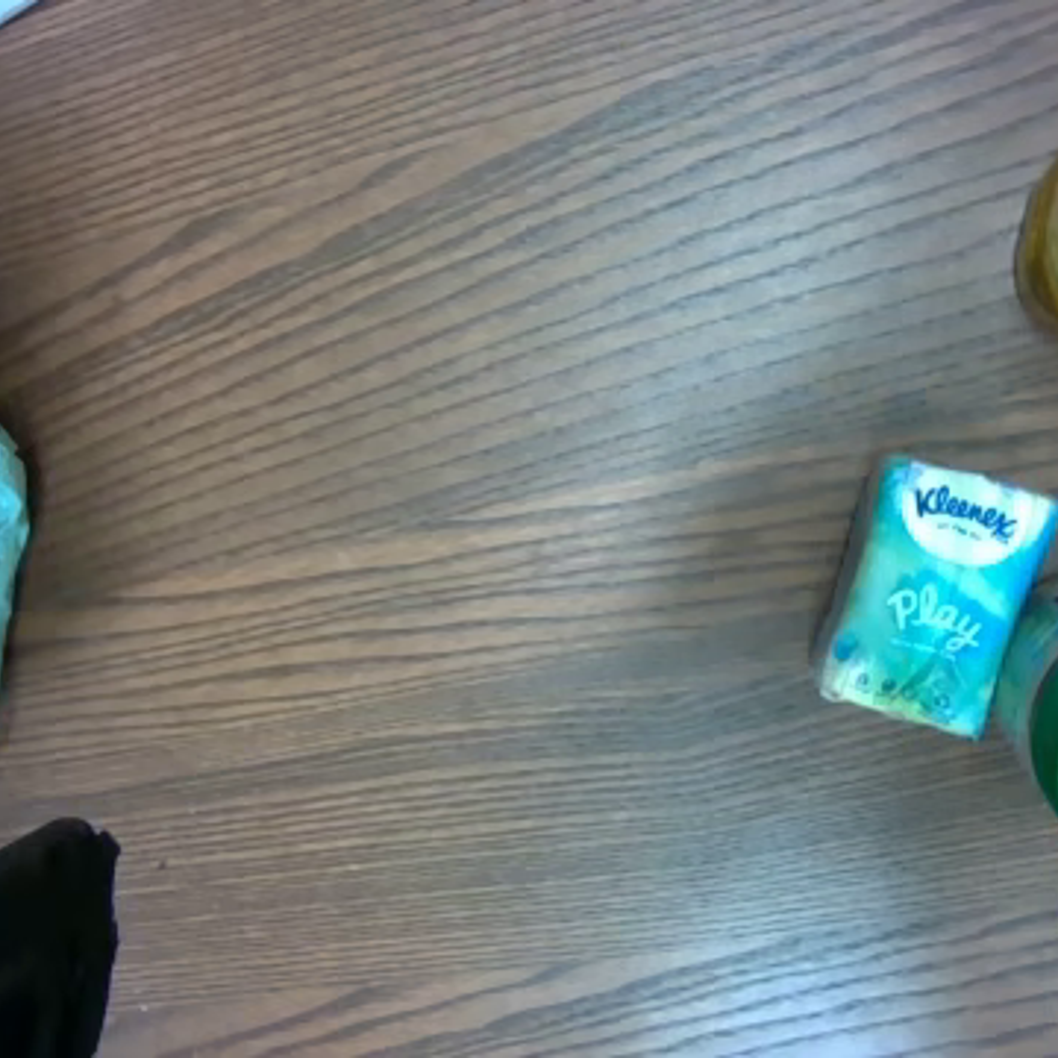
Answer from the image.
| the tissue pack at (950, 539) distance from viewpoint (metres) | 0.266 |
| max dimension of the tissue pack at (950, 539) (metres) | 0.073 |
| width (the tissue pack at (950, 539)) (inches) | 2.0 |
